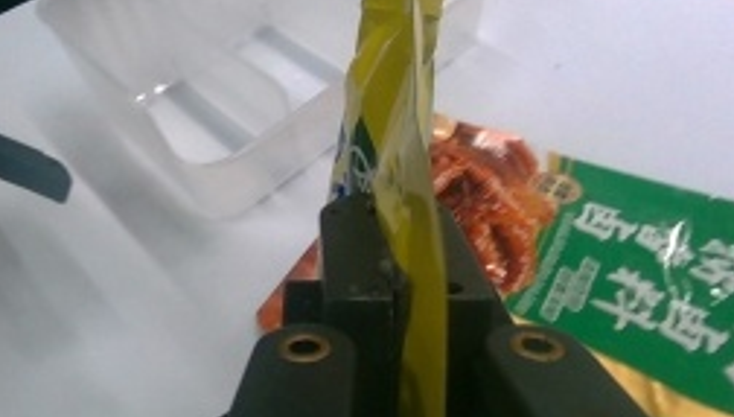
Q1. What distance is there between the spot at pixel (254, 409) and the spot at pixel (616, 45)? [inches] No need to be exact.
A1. 16 inches

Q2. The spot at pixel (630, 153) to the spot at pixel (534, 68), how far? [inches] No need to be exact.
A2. ~3 inches

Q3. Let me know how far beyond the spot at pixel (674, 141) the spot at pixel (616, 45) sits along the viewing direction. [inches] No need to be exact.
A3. Depth difference is 2 inches.

